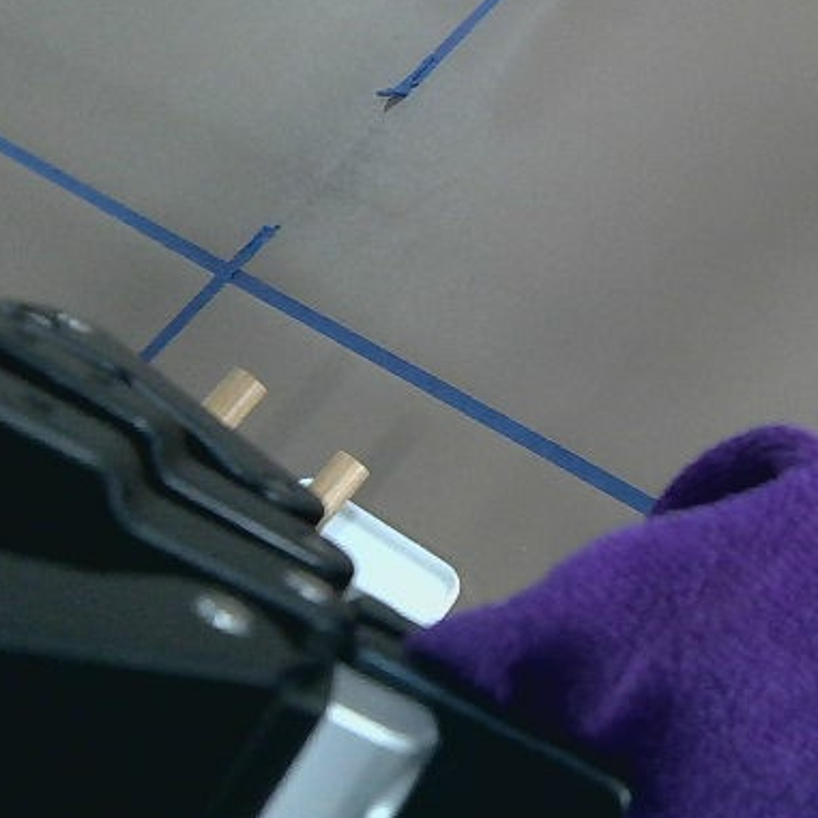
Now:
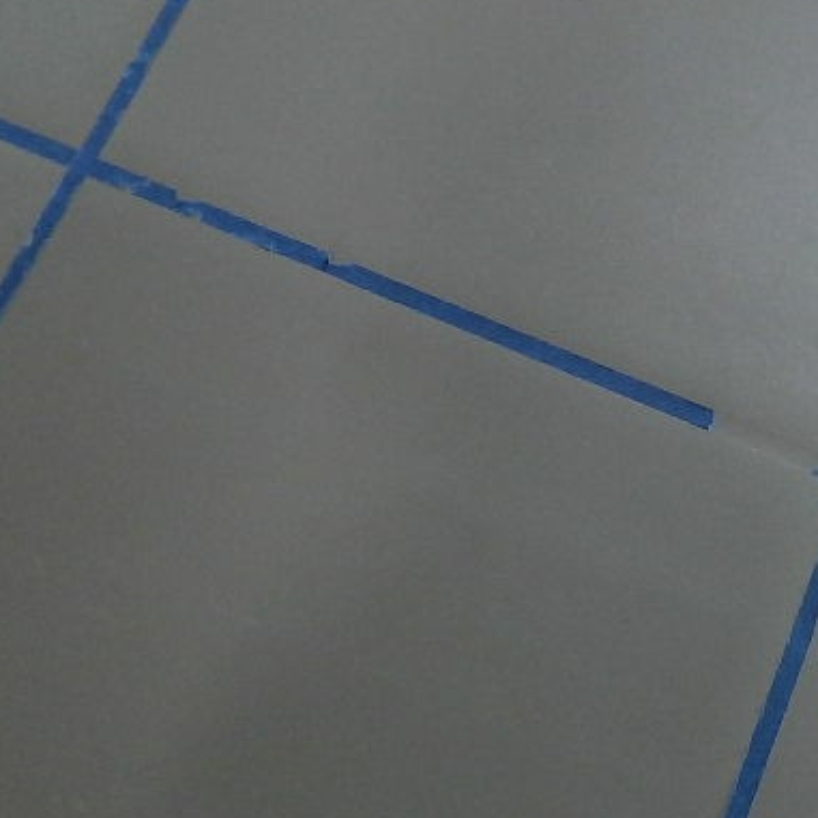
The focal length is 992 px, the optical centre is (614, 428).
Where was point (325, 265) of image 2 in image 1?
out of view
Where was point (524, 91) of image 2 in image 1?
out of view
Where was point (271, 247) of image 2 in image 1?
out of view
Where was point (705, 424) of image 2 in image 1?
out of view
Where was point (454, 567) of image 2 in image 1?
out of view
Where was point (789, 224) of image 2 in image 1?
out of view
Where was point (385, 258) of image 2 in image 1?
out of view
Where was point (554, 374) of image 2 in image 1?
out of view
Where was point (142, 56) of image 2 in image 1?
out of view
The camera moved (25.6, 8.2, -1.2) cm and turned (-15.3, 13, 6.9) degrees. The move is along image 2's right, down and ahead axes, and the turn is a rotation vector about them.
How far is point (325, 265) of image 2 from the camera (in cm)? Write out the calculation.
In image 1: out of view, so can't triangulate
Estimated depth ~ 46.7 cm
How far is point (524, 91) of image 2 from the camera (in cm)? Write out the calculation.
In image 1: out of view, so can't triangulate
Estimated depth ~ 49.2 cm
